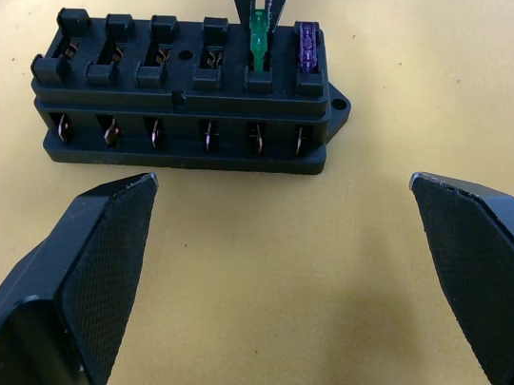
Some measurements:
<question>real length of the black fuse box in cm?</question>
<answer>10.2</answer>
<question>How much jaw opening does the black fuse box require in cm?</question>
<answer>4.9</answer>
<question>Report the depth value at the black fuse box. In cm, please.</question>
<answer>11.0</answer>
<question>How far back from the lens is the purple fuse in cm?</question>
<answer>11.0</answer>
